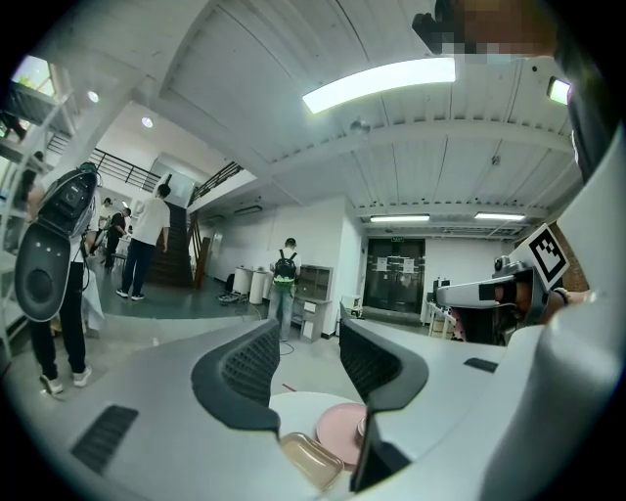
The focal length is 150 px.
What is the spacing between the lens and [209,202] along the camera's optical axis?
12.443ft

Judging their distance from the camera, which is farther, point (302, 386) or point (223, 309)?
point (223, 309)

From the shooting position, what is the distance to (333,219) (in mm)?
3072

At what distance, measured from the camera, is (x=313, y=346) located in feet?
7.095

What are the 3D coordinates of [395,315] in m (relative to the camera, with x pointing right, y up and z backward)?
(2.831, -2.296, -4.386)

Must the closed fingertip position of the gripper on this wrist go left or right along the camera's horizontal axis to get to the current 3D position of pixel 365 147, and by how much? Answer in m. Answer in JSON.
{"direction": "right", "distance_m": 0.672}

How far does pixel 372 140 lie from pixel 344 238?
1873 mm

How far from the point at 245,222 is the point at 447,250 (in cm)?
678.9

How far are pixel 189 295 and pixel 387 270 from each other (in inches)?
223.12

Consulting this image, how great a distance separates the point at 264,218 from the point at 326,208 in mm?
2003

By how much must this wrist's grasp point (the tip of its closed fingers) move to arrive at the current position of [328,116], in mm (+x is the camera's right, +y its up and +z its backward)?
(190, 1648, -1348)

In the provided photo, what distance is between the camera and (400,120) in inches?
50.56

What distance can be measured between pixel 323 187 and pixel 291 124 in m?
1.532

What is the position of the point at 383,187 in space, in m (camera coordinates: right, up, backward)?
(1.442, 1.212, -2.688)

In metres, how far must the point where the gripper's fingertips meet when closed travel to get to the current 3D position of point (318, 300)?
2.534

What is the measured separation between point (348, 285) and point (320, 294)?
0.930 meters

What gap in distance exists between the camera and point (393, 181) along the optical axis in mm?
2440

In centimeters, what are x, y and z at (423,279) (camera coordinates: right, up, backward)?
(365.2, -103.9, -417.0)

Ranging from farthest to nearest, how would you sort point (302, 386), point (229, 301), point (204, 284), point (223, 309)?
1. point (204, 284)
2. point (229, 301)
3. point (223, 309)
4. point (302, 386)

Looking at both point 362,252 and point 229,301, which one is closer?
point 229,301

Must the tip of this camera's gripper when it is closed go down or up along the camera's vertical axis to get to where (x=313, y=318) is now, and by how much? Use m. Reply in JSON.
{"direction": "down", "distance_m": 1.124}

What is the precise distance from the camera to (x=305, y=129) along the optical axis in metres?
1.685

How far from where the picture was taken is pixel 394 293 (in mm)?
4551

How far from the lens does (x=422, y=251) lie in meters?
4.371

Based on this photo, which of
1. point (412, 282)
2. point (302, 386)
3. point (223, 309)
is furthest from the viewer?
point (412, 282)

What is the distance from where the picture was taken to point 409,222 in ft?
12.695

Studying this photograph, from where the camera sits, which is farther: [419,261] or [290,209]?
[419,261]
